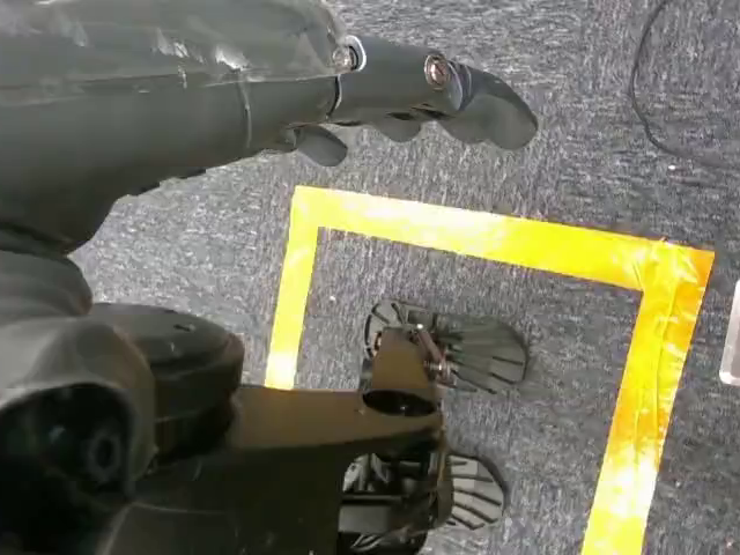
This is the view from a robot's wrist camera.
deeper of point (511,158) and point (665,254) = point (511,158)
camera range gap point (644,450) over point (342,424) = 278 millimetres
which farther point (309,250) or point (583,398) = point (309,250)
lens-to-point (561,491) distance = 583 millimetres
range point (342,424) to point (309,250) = 552 millimetres
